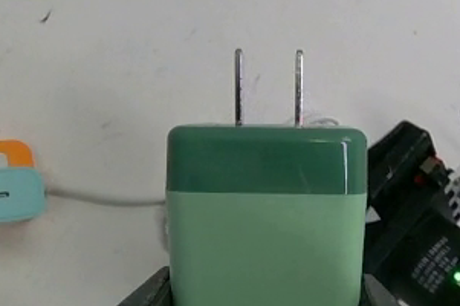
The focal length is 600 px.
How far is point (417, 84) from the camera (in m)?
0.603
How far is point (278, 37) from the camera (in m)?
0.508
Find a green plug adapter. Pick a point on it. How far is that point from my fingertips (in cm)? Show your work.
Where the fingertips would meet: at (271, 284), depth: about 14.9 cm
Green plug adapter: at (265, 201), depth: about 12.3 cm
Forward = object depth - fingertip depth = 12.3 - 14.9 = -2.6 cm
Right of the fingertips: about 0.0 cm
Down from the fingertips: about -2.0 cm
Straight-line distance = sqrt(forward^2 + right^2 + down^2) = sqrt((-2.6)^2 + 0.0^2 + (-2.0)^2) = 3.3 cm
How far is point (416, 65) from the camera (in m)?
0.606
